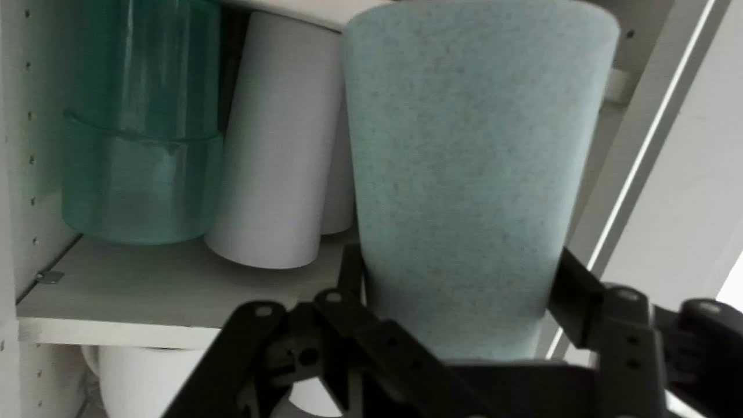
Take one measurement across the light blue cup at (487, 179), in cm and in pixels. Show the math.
Real size ≈ 6.6 cm
Edges: (354, 179), (579, 179)
Size in the image = 579 - 354 = 225 px
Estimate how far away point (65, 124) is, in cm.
22.7
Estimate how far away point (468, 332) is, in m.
0.134
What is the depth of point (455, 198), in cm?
11.5
